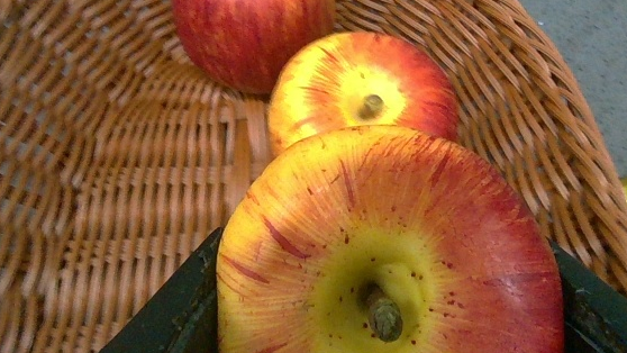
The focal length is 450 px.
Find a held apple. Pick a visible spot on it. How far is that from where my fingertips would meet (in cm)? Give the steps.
Where the fingertips would meet: at (363, 233), depth ~ 10.2 cm
Held apple: at (391, 272), depth ~ 7.6 cm
Forward = object depth - fingertip depth = 7.6 - 10.2 = -2.6 cm
Right of the fingertips ~ 0.2 cm
Down from the fingertips ~ 0.1 cm
Straight-line distance = sqrt(forward**2 + right**2 + down**2) = sqrt((-2.6)**2 + 0.2**2 + 0.1**2) = 2.6 cm
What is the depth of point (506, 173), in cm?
18.5
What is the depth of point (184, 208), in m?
0.188
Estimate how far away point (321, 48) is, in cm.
16.0
